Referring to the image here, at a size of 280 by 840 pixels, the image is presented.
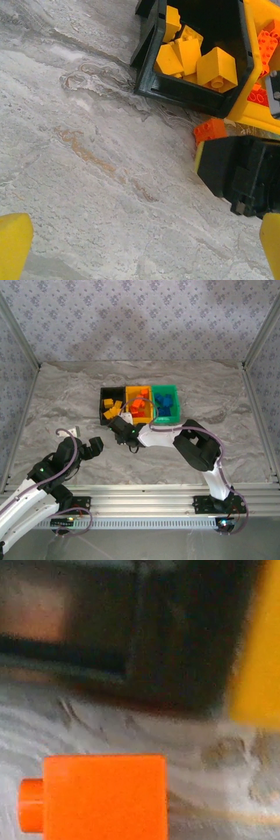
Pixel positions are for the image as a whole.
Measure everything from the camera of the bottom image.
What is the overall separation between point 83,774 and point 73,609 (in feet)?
0.082

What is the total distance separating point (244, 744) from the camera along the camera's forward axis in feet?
0.336

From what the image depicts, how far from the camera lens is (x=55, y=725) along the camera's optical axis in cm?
10.5

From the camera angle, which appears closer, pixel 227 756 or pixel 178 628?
pixel 178 628

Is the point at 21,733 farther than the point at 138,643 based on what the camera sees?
Yes

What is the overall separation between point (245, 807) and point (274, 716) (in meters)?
0.037

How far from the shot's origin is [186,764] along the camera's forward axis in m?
0.102

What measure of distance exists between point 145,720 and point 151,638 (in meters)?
0.040

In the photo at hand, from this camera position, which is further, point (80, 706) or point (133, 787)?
point (80, 706)

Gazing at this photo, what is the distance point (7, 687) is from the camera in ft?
0.354

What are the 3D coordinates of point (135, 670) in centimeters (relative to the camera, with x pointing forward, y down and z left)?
(7.0, -0.4, 0.1)

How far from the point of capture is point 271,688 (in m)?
0.066

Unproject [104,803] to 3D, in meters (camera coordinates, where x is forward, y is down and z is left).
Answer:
(0.068, 0.016, 0.005)

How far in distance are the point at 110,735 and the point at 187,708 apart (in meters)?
0.036

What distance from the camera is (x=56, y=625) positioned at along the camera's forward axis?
0.232 feet

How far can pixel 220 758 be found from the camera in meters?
0.102

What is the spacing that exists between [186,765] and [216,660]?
41 millimetres

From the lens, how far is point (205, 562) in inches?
2.32

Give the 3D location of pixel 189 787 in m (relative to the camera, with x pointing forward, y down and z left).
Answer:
(0.101, 0.019, -0.011)

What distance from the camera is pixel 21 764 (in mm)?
103
